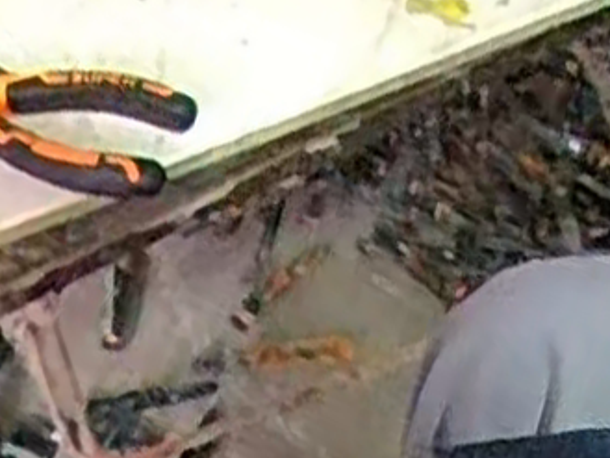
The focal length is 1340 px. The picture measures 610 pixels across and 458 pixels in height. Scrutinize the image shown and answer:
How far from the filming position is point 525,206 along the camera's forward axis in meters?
1.039

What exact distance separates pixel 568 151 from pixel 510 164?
0.154 ft

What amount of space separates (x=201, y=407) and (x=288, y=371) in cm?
6.8

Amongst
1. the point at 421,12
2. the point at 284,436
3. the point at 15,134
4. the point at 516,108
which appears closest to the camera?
the point at 15,134

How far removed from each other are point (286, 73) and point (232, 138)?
3.9 cm

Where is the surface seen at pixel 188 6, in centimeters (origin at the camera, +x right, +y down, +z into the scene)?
(-4.9, -9.3, 57.9)

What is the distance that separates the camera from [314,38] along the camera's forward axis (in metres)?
0.570

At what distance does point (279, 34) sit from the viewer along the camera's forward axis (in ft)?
1.867

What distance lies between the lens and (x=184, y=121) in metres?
0.535

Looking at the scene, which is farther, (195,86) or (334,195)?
(334,195)

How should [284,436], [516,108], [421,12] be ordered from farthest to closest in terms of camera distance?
1. [516,108]
2. [284,436]
3. [421,12]

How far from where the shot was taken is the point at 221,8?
1.892ft

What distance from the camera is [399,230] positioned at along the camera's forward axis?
1.041 meters

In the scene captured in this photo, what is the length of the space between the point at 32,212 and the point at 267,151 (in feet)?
0.312

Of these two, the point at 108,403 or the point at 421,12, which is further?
the point at 108,403

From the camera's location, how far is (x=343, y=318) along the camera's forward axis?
1.000 meters

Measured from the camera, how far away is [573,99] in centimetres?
101.2

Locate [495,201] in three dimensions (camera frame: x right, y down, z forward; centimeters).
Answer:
(14.9, -2.2, 104.4)

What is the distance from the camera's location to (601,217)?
40.23 inches

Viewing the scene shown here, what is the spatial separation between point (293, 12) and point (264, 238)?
18.99 inches

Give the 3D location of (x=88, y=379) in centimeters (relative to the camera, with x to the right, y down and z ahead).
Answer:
(-15.6, 10.9, 97.7)

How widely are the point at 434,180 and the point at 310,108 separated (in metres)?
0.508

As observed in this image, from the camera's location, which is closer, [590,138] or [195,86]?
[195,86]
